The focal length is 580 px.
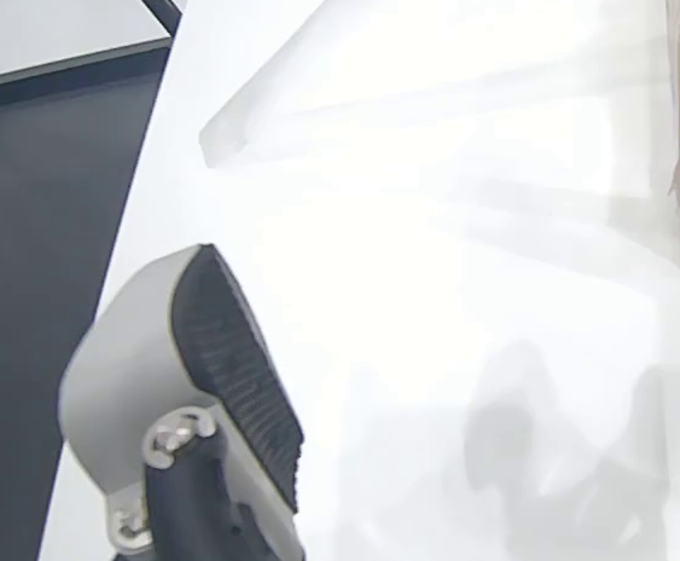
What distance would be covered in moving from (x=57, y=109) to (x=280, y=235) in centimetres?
59.4

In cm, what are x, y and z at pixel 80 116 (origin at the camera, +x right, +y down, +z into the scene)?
(-29.4, -18.9, 74.9)

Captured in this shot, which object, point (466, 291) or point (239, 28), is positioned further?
point (239, 28)

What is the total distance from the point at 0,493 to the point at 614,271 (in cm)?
54.9

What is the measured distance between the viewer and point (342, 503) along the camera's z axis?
0.23 m

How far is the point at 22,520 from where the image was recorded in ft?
1.78

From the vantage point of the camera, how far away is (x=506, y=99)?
0.28m

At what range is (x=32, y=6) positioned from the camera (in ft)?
5.44

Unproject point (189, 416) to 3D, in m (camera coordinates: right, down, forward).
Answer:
(-0.022, 0.020, 0.094)

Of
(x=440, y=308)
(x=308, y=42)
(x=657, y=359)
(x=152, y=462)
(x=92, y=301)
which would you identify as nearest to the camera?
(x=152, y=462)

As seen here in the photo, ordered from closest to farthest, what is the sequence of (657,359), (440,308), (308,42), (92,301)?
(657,359)
(440,308)
(308,42)
(92,301)

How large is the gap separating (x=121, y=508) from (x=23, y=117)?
2.626 feet

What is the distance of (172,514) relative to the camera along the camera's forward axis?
83mm

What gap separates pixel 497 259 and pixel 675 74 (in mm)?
118

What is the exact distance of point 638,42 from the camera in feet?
0.85

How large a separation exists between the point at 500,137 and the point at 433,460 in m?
0.15

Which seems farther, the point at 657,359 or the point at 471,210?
the point at 471,210

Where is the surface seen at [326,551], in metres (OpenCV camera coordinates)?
(-0.005, 0.101, 0.223)

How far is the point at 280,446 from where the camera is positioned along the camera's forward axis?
117 millimetres

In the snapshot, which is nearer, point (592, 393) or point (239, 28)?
point (592, 393)

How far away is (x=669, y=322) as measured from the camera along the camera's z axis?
0.20m

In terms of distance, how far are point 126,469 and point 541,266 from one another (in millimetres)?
182

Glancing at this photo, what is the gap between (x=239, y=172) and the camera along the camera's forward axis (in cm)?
31.8
